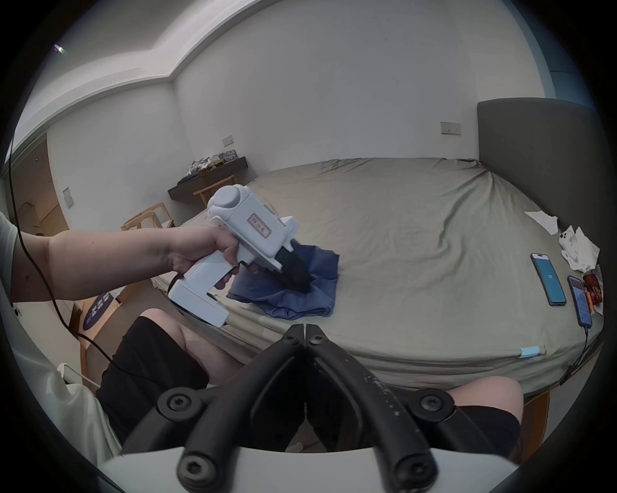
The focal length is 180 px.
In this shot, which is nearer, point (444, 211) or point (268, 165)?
point (444, 211)

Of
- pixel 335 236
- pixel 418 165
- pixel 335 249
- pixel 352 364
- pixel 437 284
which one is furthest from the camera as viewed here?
pixel 418 165

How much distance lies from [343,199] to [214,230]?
58.0 cm

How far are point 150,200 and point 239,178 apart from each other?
1.19 m

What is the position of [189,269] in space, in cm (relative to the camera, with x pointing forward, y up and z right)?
(22.1, -3.1, -16.9)

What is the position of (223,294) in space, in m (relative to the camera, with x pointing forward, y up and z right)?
(0.406, -0.115, -0.208)

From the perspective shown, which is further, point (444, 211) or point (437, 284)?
point (444, 211)

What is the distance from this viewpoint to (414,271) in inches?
13.16

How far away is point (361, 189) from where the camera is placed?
2.520 feet

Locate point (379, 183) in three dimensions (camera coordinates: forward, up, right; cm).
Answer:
(79.6, 30.2, 33.7)

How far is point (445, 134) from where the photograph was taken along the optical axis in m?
0.97

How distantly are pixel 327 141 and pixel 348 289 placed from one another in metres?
1.47

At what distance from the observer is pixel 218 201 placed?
22.2 centimetres

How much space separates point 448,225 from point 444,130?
3.902 ft

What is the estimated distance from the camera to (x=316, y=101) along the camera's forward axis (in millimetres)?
1219

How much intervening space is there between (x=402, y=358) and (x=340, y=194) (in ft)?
2.24

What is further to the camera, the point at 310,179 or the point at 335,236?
the point at 310,179

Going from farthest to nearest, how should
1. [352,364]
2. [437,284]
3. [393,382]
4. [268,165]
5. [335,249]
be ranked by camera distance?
[268,165], [335,249], [437,284], [393,382], [352,364]

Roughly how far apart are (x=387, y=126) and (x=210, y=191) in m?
1.77

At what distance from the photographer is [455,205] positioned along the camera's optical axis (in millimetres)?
495

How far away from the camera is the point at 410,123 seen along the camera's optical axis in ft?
3.45

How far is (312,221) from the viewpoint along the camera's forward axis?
608 millimetres

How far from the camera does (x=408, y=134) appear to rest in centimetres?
111.4
